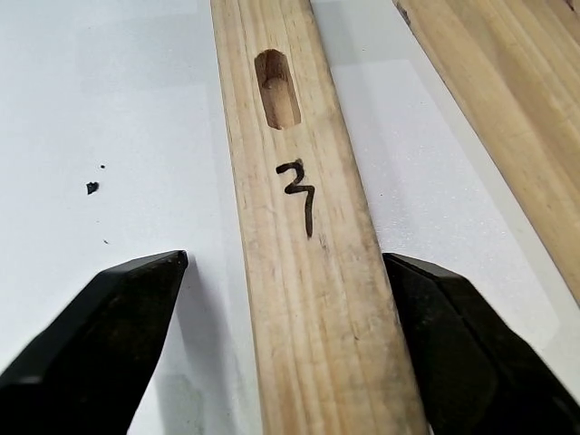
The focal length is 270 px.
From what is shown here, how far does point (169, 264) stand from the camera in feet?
0.272

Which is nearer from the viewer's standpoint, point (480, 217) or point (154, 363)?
point (154, 363)

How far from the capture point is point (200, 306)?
0.097 m

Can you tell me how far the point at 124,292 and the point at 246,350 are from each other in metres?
0.045

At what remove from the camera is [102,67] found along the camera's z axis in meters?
0.126

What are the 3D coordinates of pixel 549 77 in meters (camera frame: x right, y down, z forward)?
(0.099, -0.061, 0.103)

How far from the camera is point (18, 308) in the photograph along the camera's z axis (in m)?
0.096

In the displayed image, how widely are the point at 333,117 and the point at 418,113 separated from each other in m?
0.061

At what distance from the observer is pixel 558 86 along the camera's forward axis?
3.97 inches

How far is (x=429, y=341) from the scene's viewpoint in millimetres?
70

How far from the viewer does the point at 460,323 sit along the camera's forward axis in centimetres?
6.0

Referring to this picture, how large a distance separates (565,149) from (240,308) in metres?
0.132

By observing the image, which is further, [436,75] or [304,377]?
[436,75]

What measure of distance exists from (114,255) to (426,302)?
0.348 feet

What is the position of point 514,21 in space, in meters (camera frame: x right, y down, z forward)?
(0.091, -0.088, 0.109)

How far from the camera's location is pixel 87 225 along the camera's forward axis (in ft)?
0.347

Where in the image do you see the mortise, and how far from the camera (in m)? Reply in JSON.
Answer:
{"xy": [276, 91], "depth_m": 0.099}

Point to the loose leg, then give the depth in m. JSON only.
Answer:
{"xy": [304, 273], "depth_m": 0.074}
